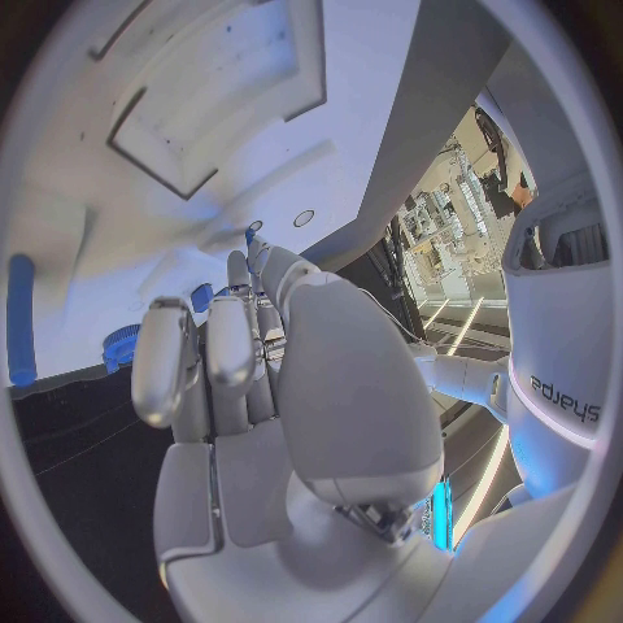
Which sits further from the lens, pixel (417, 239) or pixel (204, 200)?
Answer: pixel (417, 239)
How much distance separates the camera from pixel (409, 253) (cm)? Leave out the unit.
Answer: 295.7
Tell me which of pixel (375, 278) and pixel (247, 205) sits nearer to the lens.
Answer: pixel (247, 205)
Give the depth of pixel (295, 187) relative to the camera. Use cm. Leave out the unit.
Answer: 12.1
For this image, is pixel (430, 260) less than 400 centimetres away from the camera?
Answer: Yep
